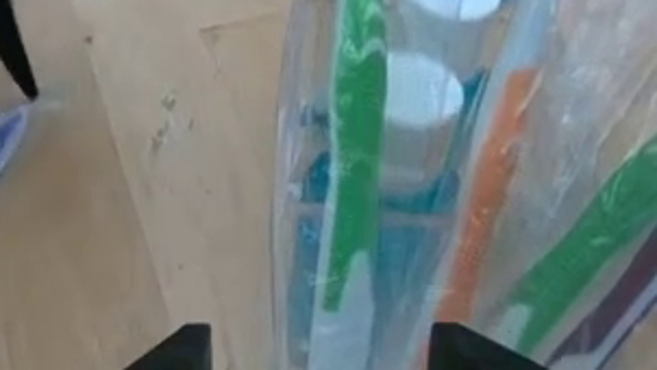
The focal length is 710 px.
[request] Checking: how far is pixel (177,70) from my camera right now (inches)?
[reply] The z-distance from the camera to pixel (177,70) is 10.8 inches.
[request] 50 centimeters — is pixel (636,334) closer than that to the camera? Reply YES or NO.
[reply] YES
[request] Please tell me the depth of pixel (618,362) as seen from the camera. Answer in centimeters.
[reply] In this image, the depth of pixel (618,362) is roughly 21.9 centimeters.
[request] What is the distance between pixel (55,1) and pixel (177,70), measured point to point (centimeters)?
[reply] The real-world distance between pixel (55,1) and pixel (177,70) is approximately 6.9 centimeters.
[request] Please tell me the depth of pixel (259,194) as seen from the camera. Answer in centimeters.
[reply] The z-distance from the camera to pixel (259,194) is 24.2 centimeters.
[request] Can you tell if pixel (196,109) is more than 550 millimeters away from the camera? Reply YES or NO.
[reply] NO
